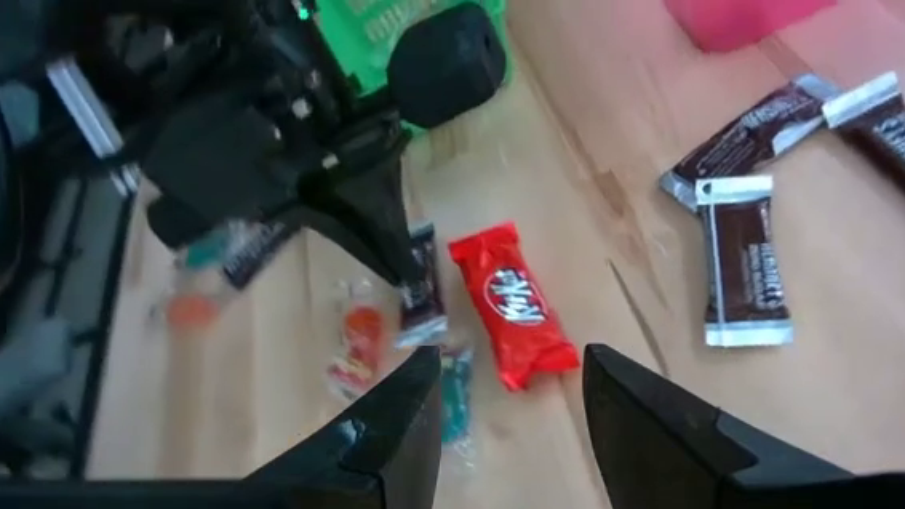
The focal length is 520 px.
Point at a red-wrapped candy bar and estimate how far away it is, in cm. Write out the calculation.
Pixel: (534, 349)
Opposite edges: (481, 318), (541, 294)
Span in pixels = sqrt((541 - 481)**2 + (318 - 294)**2) = 65 px
Actual span ~ 3.1 cm
Depth = focal length * actual span / span in pixels = 520 * 3.1 / 65 = 24.8 cm
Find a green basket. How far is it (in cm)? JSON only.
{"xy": [363, 24], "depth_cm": 40.8}
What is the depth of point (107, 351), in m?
0.393
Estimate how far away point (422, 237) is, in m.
0.312
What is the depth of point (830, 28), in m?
0.263
